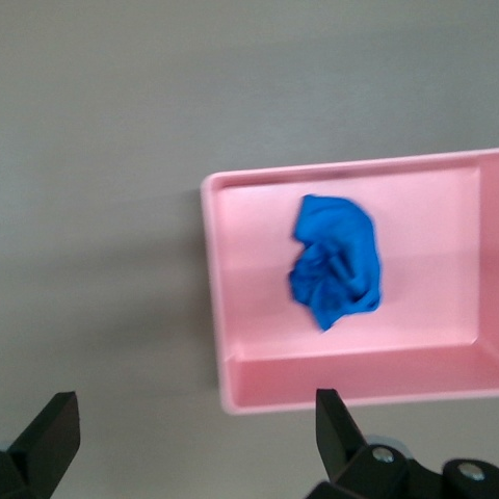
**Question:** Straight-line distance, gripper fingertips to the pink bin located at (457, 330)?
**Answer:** It measures 43.8 cm.

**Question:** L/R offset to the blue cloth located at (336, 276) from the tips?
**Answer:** Estimate: 13.8 cm to the right.

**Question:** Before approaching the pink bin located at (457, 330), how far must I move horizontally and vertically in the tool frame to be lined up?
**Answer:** Go 29.8 cm to the right and 7.3 cm down.

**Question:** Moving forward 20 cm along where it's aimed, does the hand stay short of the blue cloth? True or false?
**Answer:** True

